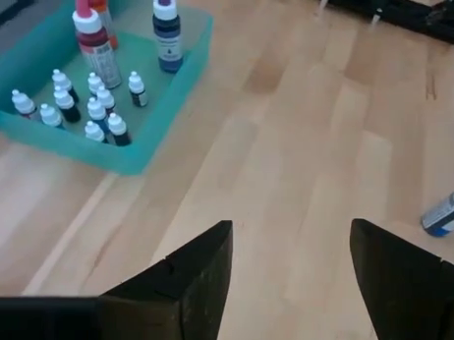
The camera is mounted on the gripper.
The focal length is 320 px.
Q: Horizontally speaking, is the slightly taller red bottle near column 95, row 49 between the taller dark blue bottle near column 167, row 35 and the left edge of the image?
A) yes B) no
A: A) yes
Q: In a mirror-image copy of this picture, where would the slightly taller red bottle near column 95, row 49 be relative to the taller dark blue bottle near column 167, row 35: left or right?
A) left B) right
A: B) right
